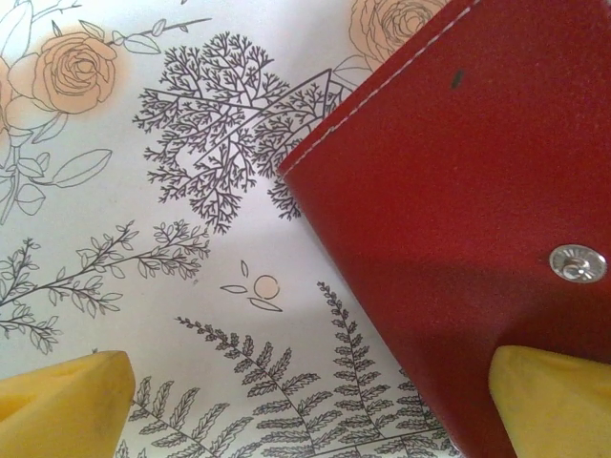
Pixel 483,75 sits 79 millimeters from the camera.
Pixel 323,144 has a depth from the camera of 94 millimeters.
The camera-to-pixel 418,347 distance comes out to 97 millimeters.
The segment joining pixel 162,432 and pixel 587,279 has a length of 120 millimeters.
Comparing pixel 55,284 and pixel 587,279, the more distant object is pixel 55,284.
